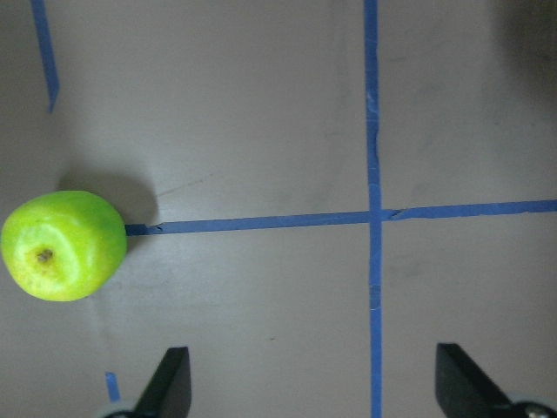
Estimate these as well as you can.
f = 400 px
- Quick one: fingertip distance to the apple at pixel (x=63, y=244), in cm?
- The apple at pixel (x=63, y=244) is 20.4 cm away.
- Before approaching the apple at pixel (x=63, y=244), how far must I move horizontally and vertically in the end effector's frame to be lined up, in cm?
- Move 16.2 cm left and 2.3 cm up.
